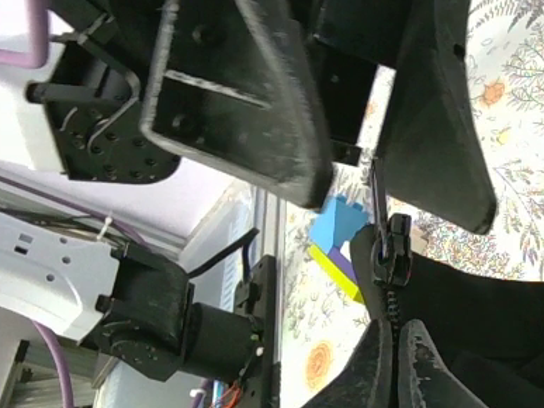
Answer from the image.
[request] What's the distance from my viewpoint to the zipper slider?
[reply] approx. 15 centimetres
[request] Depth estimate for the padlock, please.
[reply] not found
